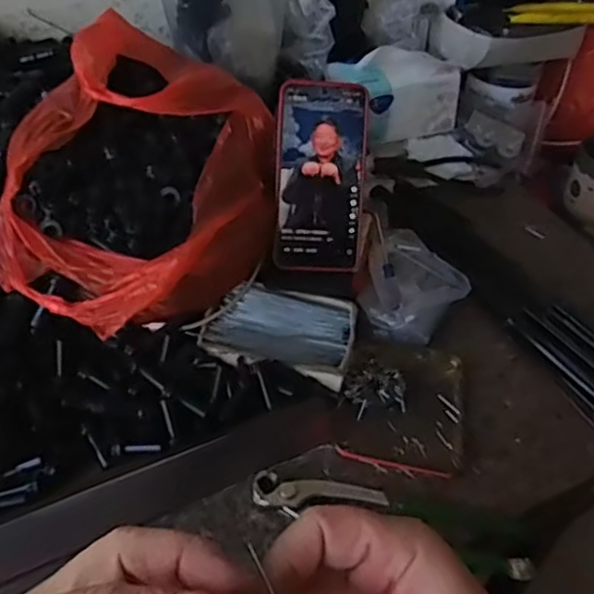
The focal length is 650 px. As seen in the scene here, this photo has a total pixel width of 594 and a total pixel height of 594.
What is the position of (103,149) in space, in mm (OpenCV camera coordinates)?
(-166, -128, 553)

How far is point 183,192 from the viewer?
0.542 meters

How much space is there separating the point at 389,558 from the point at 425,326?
38.5 cm

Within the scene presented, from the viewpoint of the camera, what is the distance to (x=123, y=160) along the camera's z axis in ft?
1.810

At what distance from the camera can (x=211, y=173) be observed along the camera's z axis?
0.528m

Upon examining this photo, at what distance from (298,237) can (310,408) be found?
0.148 meters

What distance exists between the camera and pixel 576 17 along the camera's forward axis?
0.825 m

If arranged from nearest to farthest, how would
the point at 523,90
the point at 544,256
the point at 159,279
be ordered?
the point at 159,279, the point at 544,256, the point at 523,90

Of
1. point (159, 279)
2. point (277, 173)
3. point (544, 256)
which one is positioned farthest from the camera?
point (544, 256)

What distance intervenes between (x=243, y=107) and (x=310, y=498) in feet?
1.059

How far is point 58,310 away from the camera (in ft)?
1.666

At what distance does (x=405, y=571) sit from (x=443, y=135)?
66.5 centimetres

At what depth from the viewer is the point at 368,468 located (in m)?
0.525

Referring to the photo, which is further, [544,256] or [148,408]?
[544,256]

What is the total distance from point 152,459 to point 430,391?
9.43 inches

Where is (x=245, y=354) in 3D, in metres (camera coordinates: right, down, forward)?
(-0.043, 0.046, 0.546)

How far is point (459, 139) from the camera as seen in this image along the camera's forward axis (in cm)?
81.6

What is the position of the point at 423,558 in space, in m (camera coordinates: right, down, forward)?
(0.044, 0.090, 0.235)

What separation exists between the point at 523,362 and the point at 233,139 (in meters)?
0.332

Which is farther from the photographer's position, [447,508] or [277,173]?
[277,173]

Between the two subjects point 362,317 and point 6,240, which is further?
point 362,317

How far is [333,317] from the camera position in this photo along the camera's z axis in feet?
1.929

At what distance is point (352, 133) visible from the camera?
1.841 feet
